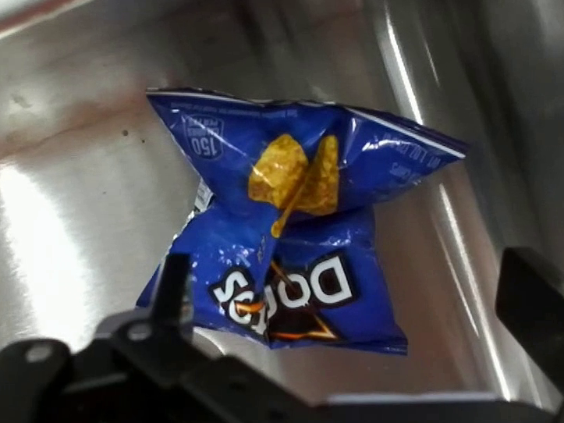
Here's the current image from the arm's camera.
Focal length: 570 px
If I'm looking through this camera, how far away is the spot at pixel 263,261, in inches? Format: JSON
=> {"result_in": 9.6}
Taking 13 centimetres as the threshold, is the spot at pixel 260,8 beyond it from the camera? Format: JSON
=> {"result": true}
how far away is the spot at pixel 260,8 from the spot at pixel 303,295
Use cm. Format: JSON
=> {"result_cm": 13.4}
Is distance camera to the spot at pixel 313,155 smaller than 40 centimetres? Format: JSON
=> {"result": true}
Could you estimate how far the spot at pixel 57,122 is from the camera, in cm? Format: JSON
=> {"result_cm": 27.2}
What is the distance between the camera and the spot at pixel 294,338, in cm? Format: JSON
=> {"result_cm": 25.6}
